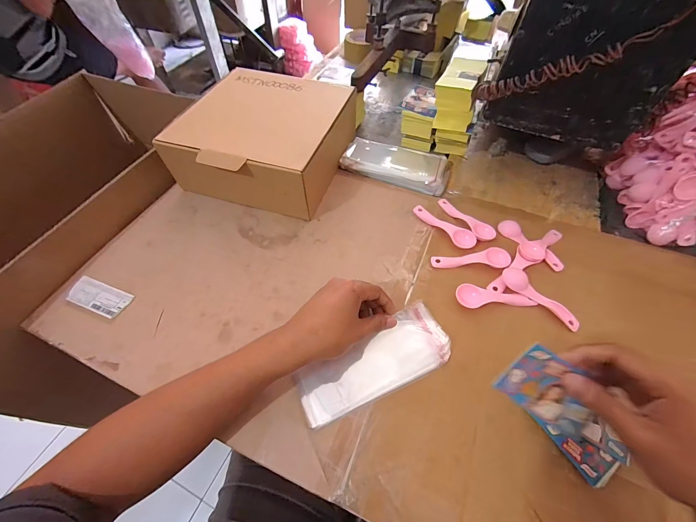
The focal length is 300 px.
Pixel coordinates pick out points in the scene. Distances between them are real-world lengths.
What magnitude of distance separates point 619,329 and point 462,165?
37.7 centimetres

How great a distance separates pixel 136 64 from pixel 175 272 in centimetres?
166.8

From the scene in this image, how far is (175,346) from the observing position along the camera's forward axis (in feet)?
1.28

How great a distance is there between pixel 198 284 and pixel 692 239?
0.74 metres

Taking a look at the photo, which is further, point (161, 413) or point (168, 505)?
point (168, 505)

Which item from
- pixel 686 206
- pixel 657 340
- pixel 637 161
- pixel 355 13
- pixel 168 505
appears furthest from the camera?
pixel 168 505

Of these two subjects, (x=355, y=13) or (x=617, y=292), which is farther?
(x=355, y=13)

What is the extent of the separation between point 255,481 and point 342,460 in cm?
22.9

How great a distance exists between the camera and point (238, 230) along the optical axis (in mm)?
492

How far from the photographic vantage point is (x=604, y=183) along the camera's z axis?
560mm

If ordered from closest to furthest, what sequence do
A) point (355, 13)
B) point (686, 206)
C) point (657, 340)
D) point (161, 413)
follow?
point (161, 413)
point (657, 340)
point (686, 206)
point (355, 13)

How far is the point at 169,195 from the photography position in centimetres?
53.8

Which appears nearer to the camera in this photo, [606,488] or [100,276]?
[606,488]

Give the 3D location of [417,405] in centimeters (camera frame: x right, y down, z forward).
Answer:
(8.1, 16.9, 35.4)

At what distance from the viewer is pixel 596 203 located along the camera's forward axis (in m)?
0.54

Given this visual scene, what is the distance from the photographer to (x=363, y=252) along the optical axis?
466mm

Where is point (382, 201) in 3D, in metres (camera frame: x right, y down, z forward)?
(0.062, -0.107, 0.539)

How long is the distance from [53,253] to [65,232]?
3.3 cm

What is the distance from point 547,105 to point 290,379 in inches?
20.78

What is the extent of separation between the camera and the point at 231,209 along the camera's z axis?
1.730ft

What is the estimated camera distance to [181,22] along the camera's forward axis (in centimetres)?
185.2

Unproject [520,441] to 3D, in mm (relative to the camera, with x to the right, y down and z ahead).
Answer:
(189, 199, 331)

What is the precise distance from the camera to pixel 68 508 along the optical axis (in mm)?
254
